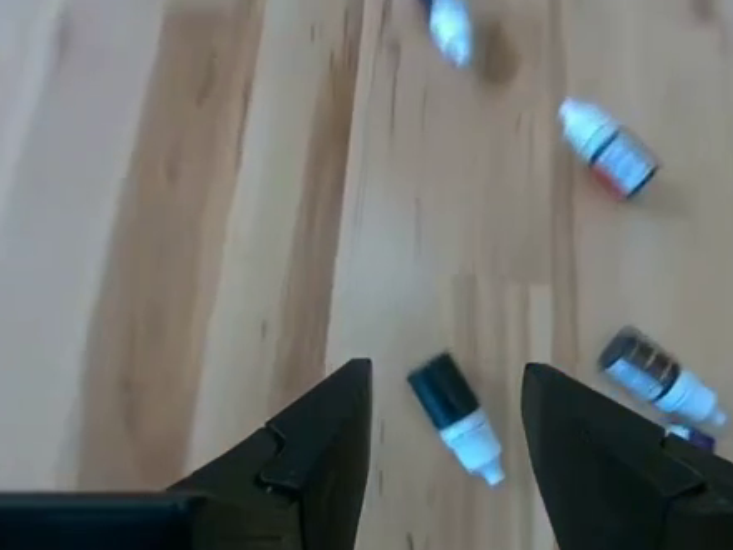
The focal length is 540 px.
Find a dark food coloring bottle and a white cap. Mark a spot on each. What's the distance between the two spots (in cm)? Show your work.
Dark food coloring bottle: pixel (635, 363), depth ≈ 19.9 cm
White cap: pixel (492, 472), depth ≈ 19.5 cm
Gap in the image plane ≈ 6.7 cm
Depth gap = 19.9 - 19.5 = 0.4 cm
Straight-line distance = sqrt(gap in the image plane^2 + depth gap^2) = sqrt(6.7^2 + 0.4^2) = 6.7 cm
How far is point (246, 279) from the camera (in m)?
0.211
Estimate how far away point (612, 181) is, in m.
0.232
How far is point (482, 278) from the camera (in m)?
0.221
